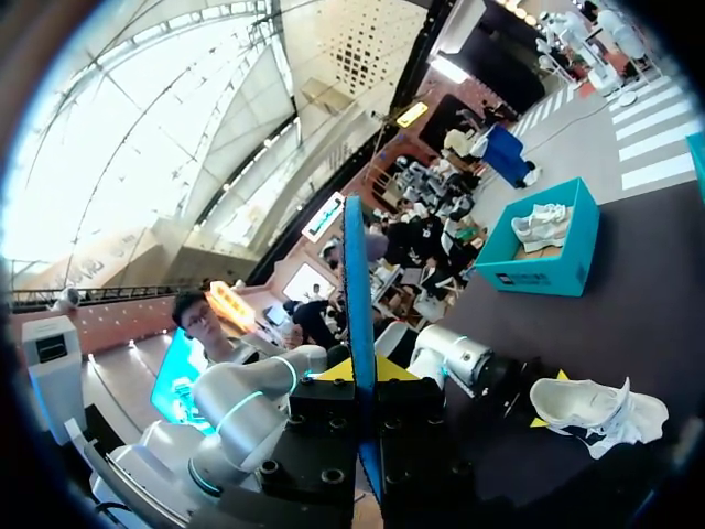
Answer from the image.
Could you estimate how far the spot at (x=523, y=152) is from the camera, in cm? Around 315.3 centimeters.
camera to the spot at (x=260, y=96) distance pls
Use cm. Maybe 383.8 centimeters.
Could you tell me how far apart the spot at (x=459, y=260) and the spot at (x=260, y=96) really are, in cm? I'd say 553.4 centimeters.
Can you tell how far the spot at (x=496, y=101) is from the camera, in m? Maybe 4.544 meters.
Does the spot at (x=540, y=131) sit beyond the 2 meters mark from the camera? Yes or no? Yes.
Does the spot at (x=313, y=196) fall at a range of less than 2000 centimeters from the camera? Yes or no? Yes.
